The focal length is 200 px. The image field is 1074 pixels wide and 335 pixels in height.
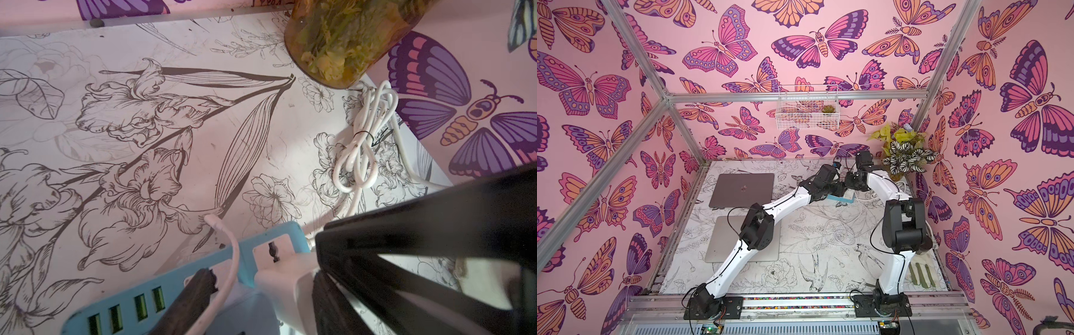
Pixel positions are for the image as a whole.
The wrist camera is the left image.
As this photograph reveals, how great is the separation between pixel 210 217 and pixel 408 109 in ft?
1.31

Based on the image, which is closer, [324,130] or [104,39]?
[104,39]

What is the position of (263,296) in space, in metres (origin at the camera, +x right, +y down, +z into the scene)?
(-0.003, 0.064, 0.105)

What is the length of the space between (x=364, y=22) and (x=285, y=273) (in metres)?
0.27

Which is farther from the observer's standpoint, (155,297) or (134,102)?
(134,102)

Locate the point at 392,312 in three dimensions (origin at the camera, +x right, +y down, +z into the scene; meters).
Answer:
(0.043, 0.048, 0.071)

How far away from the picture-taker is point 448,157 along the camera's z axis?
0.36m

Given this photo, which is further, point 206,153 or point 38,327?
point 206,153

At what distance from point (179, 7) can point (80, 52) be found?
14.8 cm

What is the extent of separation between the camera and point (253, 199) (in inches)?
7.86

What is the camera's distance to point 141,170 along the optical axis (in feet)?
0.56

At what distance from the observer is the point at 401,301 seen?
0.07 metres

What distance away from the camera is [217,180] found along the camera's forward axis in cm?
19.3

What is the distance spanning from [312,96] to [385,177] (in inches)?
5.88

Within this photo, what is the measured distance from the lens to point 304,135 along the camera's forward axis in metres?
0.26

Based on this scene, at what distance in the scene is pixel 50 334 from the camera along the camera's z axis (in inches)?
4.63

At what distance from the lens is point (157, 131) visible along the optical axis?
18.7 centimetres
